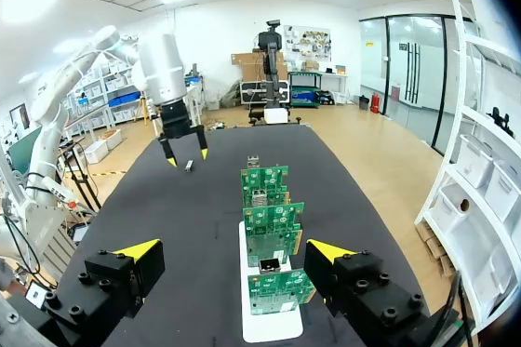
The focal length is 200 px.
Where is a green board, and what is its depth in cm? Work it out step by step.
Location: (259, 180)
Edge pixels: (242, 187), (284, 186)
Size in pixels = √((284 - 242)² + (187 - 186)²) = 42 px
Actual size ≈ 5.9 cm
Distance from the camera = focal length · actual size / size in pixels = 200 · 5.9 / 42 = 28.1 cm
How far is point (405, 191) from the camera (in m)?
1.396
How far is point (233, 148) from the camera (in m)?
0.653
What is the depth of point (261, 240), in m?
0.228
